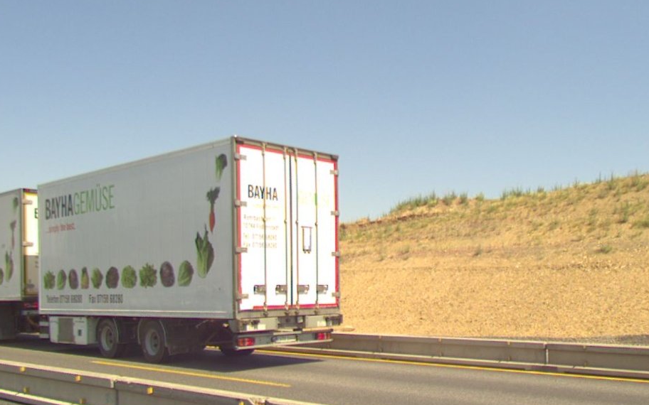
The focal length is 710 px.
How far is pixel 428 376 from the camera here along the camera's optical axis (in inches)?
455

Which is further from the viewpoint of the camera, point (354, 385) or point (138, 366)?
point (138, 366)

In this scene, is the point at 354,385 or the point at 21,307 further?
the point at 21,307

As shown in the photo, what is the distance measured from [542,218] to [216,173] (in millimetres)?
44714

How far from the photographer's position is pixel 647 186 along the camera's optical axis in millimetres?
50653

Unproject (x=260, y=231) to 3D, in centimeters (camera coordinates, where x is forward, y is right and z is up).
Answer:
(1193, -106, -47)

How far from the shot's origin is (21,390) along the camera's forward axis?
947 cm

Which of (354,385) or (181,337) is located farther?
(181,337)

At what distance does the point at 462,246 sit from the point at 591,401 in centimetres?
4675

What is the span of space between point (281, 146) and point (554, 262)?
3318 cm

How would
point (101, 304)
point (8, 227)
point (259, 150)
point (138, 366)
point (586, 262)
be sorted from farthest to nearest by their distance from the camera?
point (586, 262)
point (8, 227)
point (101, 304)
point (138, 366)
point (259, 150)

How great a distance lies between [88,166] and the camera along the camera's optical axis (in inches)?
634

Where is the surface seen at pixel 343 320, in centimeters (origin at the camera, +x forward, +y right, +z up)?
(1307, 36, -212)

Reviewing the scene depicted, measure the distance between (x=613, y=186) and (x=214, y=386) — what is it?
157 feet

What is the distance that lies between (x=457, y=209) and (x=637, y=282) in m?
33.7

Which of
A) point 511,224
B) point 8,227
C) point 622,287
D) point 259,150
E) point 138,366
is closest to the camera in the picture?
point 259,150

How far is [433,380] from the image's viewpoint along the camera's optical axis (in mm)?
11074

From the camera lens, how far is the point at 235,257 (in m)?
12.3

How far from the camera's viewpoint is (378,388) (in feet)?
33.8

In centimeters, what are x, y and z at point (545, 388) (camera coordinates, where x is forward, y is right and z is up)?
(988, 320, -260)

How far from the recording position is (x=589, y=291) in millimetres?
37440

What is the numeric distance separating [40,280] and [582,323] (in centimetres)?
2651

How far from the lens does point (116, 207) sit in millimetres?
15275
